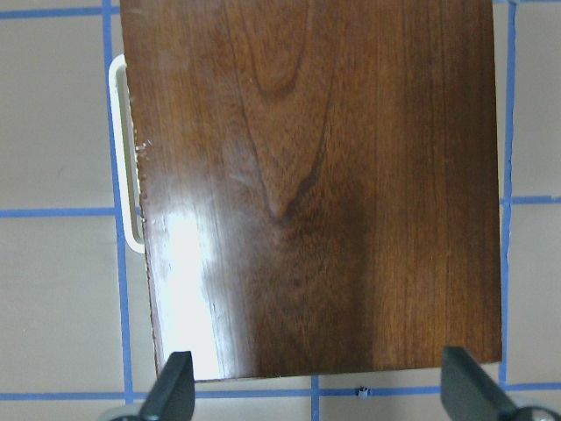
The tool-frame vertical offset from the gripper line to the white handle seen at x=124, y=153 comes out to 3.4 inches up.
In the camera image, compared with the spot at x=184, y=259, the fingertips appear lower.
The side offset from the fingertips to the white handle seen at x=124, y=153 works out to 5.8 inches left.
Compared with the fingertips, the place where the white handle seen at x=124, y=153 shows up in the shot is higher.
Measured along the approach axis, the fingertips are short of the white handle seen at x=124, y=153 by 7.7 inches.
